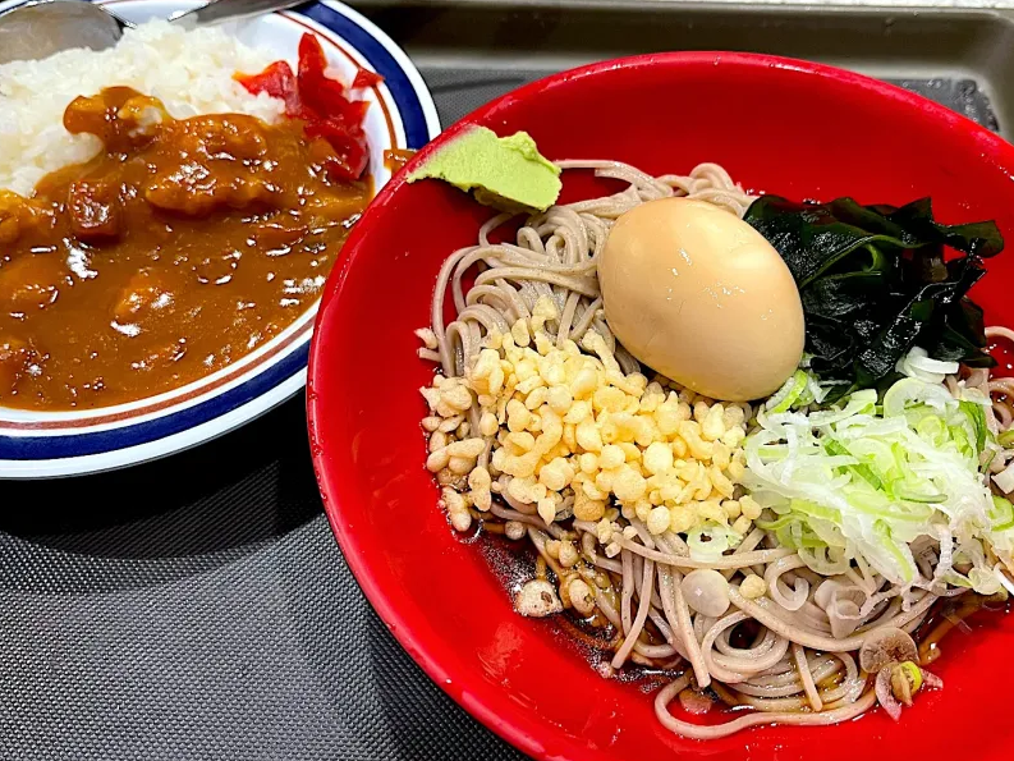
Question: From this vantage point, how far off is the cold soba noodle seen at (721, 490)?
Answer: 22.5 centimetres.

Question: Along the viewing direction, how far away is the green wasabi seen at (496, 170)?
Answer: The camera is 25.4 centimetres from the green wasabi seen at (496, 170).

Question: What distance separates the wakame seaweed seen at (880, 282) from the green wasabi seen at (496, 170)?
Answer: Looks like 9.7 centimetres.

